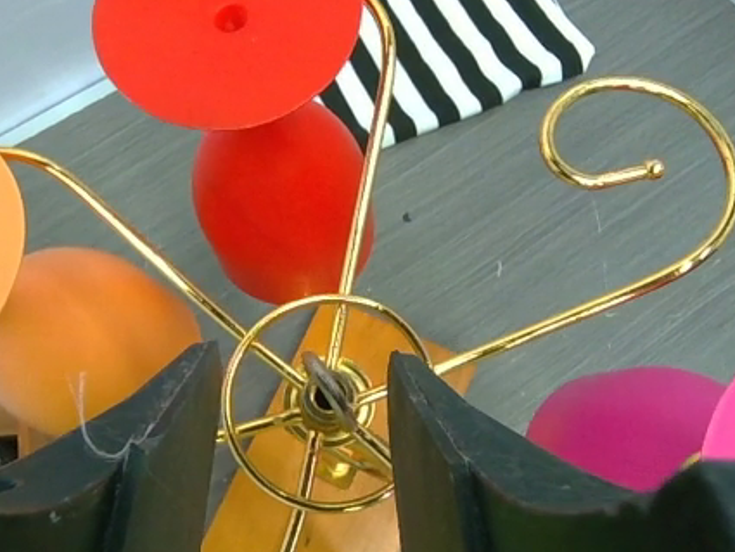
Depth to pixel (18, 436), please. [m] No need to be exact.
0.42 m
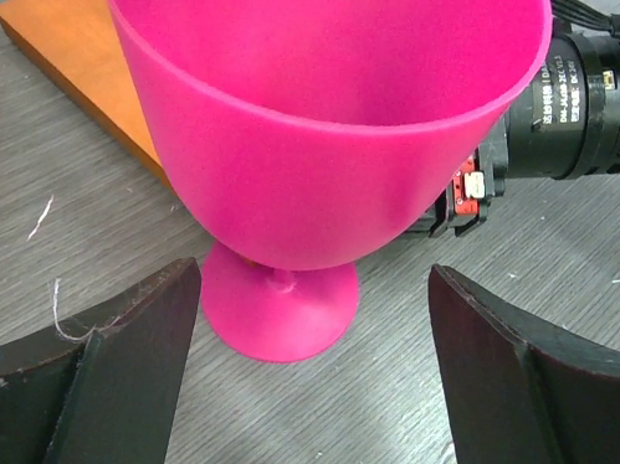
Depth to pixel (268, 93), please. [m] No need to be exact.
0.16 m
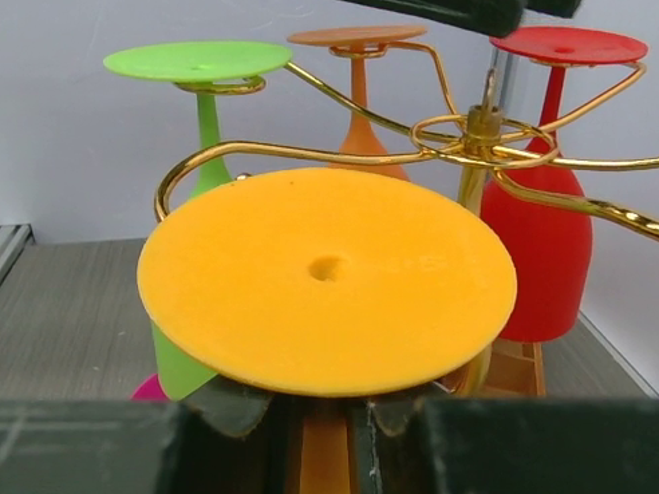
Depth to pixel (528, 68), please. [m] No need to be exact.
0.74 m
